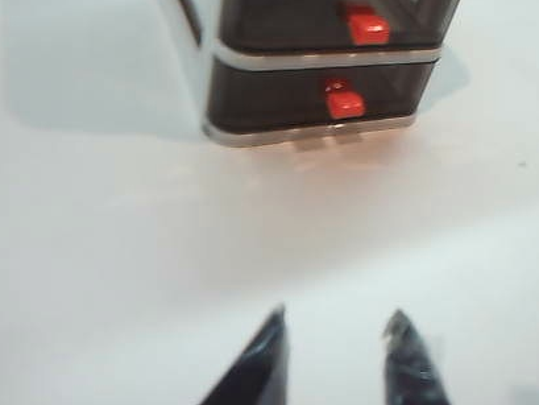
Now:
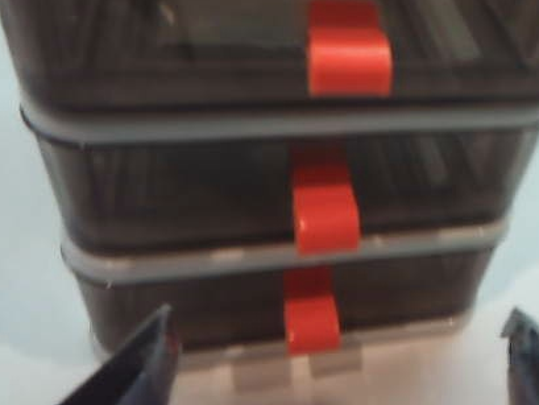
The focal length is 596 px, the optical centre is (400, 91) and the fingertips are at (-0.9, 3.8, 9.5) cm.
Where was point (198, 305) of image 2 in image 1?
[280, 96]
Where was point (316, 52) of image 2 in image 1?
out of view
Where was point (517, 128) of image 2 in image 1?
out of view
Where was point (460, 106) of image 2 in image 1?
out of view
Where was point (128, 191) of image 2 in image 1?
[260, 16]
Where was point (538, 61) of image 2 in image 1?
out of view
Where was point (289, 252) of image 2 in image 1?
[340, 57]
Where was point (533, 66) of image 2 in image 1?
out of view
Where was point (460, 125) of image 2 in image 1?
out of view
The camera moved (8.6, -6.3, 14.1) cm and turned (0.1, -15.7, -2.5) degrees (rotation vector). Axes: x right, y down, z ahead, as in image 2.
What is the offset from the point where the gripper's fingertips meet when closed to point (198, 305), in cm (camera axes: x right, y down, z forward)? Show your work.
In image 1: (280, 96)
Lens distortion: small
Without the rotation = (280, 96) rotated by (-0.1, 15.7, 2.5) degrees = (445, 95)
Disparity in x = 445 − 198 = 247 px
Pixels from centre = 445 − 400 = 45 px
Depth = (focal length × move right − pixels from centre × move ahead) / disparity = (596 × 8.6 − 45 × 14.1) / 247 = (5125.6 − 634.5) / 247 = 4491.1 / 247 = 18.2 cm
Right of the camera = (x − centre x) × depth / focal length = (198 − 400) × 18.2 / 596 = -6.2 cm
Down from the camera = (y − centre y) × depth / focal length = (305 − 91) × 18.2 / 596 = 6.5 cm
Offset = (right, down, depth) − fingertips = (-6.2, 6.5, 18.2) − (-0.9, 3.8, 9.5) = (-5.3, 2.7, 8.7) cm
Would closing now pinch that exact spot? no
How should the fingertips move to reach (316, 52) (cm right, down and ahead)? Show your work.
In image 1: out of view, so can't triangulate
Estimated depth ≈ 11.6 cm
Right of the camera = (x − centre x) × depth / focal length = (316 − 400) × 11.6 / 596 = -1.6 cm
Down from the camera = (y − centre y) × depth / focal length = (52 − 91) × 11.6 / 596 = -0.8 cm
Offset = (right, down, depth) − fingertips = (-1.6, -0.8, 11.6) − (-0.9, 3.8, 9.5) = (-0.7, -4.6, 2.1) cm
Would closing now pinch that exact spot? no
